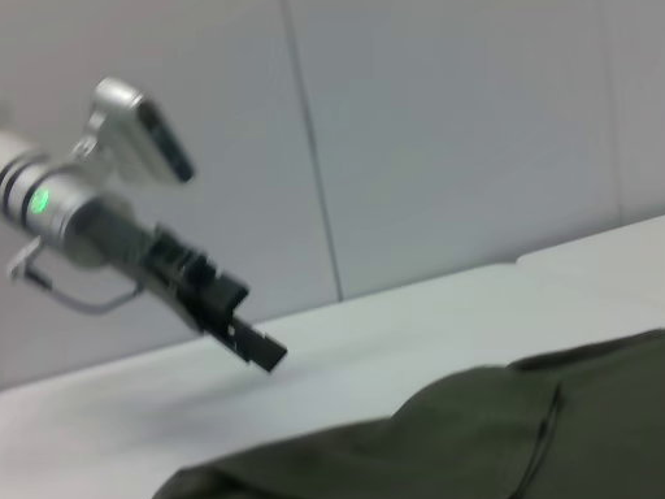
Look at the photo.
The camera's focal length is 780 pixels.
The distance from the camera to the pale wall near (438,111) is 900 millimetres.
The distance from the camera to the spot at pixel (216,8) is 801 millimetres.
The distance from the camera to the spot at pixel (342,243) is 892 millimetres.
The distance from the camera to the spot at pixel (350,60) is 855 millimetres.
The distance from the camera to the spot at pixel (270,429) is 600 millimetres.
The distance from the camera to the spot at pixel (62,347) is 817 millimetres.
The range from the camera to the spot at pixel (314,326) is 826 millimetres.
